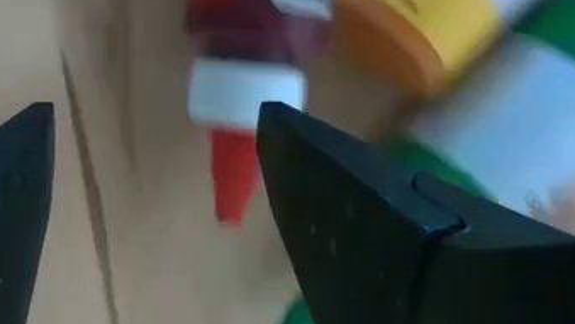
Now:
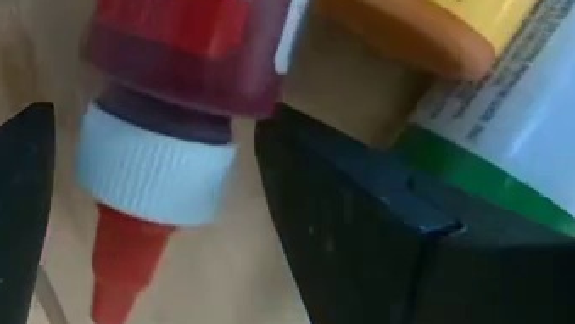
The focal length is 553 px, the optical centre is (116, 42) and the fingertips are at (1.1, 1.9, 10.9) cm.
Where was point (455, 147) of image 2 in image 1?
[424, 143]
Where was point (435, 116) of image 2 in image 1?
[414, 121]
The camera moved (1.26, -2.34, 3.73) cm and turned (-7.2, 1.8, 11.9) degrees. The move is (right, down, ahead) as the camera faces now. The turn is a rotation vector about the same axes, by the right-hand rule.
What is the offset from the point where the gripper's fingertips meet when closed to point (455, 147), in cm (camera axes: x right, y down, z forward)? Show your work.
In image 1: (424, 143)
Lens distortion: small
With the camera's turn undone = (424, 143) rotated by (7.2, -1.8, -11.9) degrees = (406, 10)
Shift in y = 10 - 147 = -137 px
Pixels from centre = 10 - 42 = -32 px
Depth = (focal length * move down - pixels from centre * move ahead) / shift = (553 * (-2.34) - (-32) * 3.73) / (-137) = (-1294.02 - (-119.36)) / (-137) = -1174.66 / (-137) = 8.6 cm
Right of the camera = (x - centre x) * depth / focal length = (455 - 116) * 8.6 / 553 = 5.3 cm
Down from the camera = (y - centre y) * depth / focal length = (147 - 42) * 8.6 / 553 = 1.6 cm
Offset = (right, down, depth) - fingertips = (5.3, 1.6, 8.6) - (1.1, 1.9, 10.9) = (4.2, -0.3, -2.3) cm
If I closed now, would that point be between the fingertips? maybe
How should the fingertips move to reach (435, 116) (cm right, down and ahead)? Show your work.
In image 1: (414, 121)
Lens distortion: small
With the camera's turn undone = (414, 121) rotated by (7.2, -1.8, -11.9) degrees = (394, -9)
Shift in y = -9 - 116 = -125 px
Pixels from centre = -9 - 42 = -51 px
Depth = (focal length * move down - pixels from centre * move ahead) / shift = (553 * (-2.34) - (-51) * 3.73) / (-125) = (-1294.02 - (-190.23)) / (-125) = -1103.79 / (-125) = 8.8 cm
Right of the camera = (x - centre x) * depth / focal length = (435 - 116) * 8.8 / 553 = 5.1 cm
Down from the camera = (y - centre y) * depth / focal length = (116 - 42) * 8.8 / 553 = 1.2 cm
Offset = (right, down, depth) - fingertips = (5.1, 1.2, 8.8) - (1.1, 1.9, 10.9) = (4.0, -0.7, -2.1) cm
If I closed now, would that point be between the fingertips? maybe
